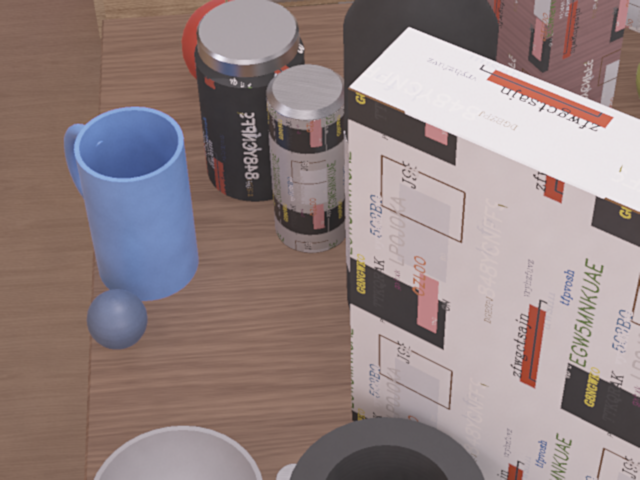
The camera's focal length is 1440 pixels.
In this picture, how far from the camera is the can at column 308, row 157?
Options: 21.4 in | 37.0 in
37.0 in
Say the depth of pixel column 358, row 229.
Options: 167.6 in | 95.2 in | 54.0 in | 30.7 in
30.7 in
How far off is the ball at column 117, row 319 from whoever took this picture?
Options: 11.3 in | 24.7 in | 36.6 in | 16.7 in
36.6 in
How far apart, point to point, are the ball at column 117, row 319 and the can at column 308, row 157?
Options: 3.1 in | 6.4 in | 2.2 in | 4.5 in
6.4 in
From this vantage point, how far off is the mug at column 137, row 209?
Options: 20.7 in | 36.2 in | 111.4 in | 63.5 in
36.2 in
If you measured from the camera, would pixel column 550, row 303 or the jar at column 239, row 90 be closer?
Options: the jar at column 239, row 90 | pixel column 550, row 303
pixel column 550, row 303
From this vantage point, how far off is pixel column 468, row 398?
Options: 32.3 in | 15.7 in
32.3 in
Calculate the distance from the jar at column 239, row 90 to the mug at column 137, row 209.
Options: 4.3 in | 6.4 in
4.3 in
